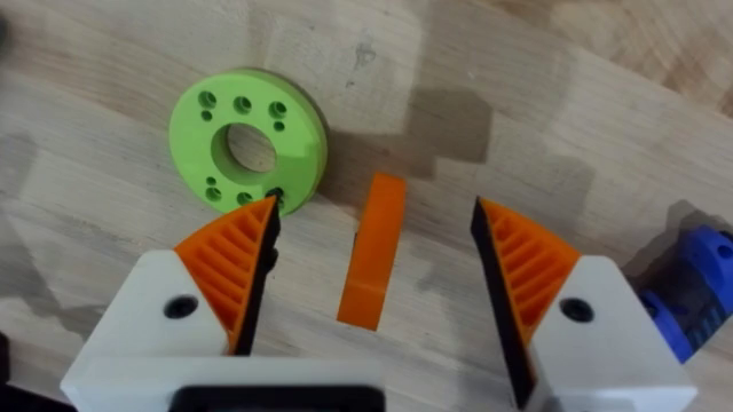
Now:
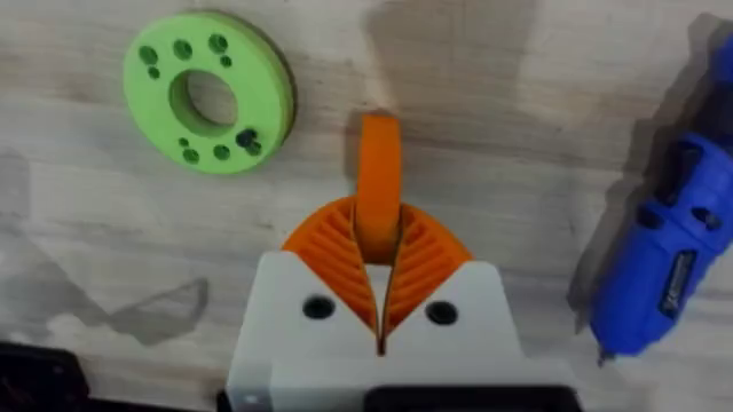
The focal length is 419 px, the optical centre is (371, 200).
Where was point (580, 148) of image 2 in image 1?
hidden
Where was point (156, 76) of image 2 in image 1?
[208, 118]
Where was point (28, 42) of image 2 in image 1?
[85, 46]
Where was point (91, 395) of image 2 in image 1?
[10, 382]
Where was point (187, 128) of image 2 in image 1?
[219, 170]
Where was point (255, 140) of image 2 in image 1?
[281, 197]
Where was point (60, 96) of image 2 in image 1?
[97, 101]
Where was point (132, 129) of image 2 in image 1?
[159, 150]
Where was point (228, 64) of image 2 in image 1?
[280, 129]
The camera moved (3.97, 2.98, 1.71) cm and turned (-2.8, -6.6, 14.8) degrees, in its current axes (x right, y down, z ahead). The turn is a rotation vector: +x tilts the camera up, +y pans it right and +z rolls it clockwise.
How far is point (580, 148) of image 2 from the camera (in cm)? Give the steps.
In image 1: hidden, so can't triangulate
Estimated depth ~ 24.4 cm
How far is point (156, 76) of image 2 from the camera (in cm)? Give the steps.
In image 1: (208, 118)
Lens distortion: small
Corrected for the turn = (208, 118) rotated by (2.8, 6.6, -14.8) degrees = (242, 138)
Parallax in x = 242 - 156 = 86 px
Pixels from centre = 242 - 371 = -129 px
Depth = (focal length * move right - pixels from centre * move ahead) / parallax = (419 * 3.97 - (-129) * 1.71) / 86 = (1663.43 - (-220.59)) / 86 = 1884.02 / 86 = 21.9 cm
